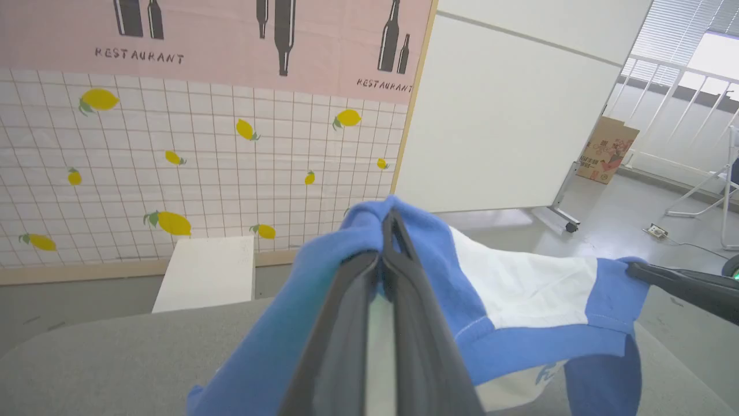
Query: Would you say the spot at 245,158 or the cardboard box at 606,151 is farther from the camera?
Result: The cardboard box at 606,151
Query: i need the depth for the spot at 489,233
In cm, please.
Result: About 150.7 centimeters
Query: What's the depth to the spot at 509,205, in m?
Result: About 1.578 meters
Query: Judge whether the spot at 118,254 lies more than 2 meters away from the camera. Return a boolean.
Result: False
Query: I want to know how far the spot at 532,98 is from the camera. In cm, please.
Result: About 125.1 centimeters
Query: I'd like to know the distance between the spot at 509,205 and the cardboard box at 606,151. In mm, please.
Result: About 1635 millimeters
